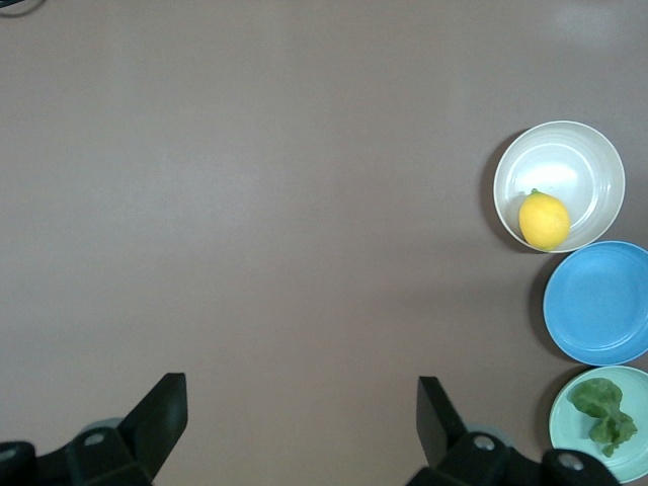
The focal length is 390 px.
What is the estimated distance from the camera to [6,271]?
629mm

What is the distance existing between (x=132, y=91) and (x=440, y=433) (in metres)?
0.66

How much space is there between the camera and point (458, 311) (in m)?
0.63

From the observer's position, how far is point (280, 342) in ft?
2.08

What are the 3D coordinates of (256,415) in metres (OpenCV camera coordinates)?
(-0.116, 0.278, 0.645)

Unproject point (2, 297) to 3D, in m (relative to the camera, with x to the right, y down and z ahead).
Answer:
(-0.528, 0.081, 0.632)

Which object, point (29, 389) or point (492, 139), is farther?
point (29, 389)

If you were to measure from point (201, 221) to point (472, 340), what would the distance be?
473 mm

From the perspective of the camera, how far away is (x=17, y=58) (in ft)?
1.97

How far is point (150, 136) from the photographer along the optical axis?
0.61m

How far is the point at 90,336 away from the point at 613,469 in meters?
0.88

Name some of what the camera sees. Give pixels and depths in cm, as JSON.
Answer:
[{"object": "lemon", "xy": [545, 221], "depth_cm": 55.8}, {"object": "beige-white plate", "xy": [568, 163], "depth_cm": 60.1}, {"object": "green plate", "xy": [565, 432], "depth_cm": 63.4}, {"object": "lettuce", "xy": [604, 414], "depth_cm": 61.2}]

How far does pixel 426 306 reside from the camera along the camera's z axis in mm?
628

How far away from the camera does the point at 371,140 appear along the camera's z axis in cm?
60.7

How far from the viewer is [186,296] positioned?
63.0 centimetres

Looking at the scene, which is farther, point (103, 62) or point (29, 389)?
point (29, 389)

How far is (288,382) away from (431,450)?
0.54 meters
